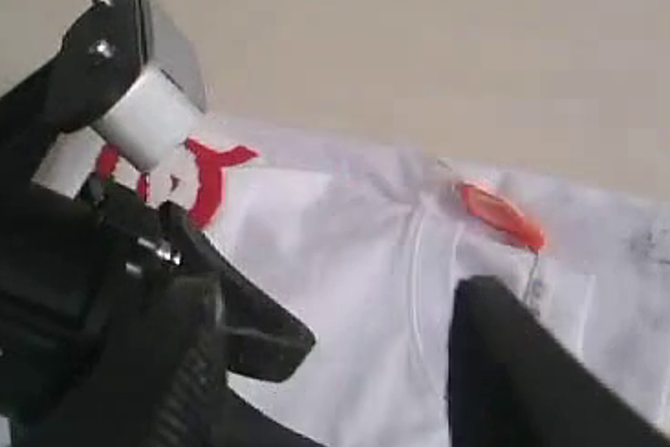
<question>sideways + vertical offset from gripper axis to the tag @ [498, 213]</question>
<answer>Move the gripper 3.5 inches right and 5.8 inches down.</answer>
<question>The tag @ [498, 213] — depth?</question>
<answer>About 18.4 inches from the camera.</answer>
